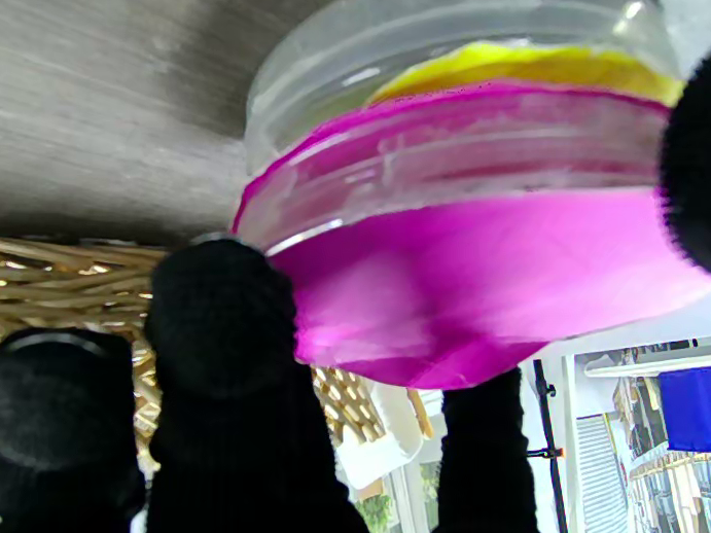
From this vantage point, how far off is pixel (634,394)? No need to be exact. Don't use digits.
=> Two thousand three hundred seventy-six millimetres.
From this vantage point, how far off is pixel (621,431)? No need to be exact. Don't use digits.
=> Two thousand three hundred seventy-eight millimetres.
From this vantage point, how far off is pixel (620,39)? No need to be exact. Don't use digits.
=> Ninety-three millimetres.
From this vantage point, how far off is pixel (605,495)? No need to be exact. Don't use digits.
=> Two thousand three hundred six millimetres.
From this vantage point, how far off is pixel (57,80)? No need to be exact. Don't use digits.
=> One hundred three millimetres.
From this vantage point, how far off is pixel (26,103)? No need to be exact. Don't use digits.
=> One hundred eight millimetres.
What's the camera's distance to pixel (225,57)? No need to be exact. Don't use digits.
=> One hundred four millimetres.
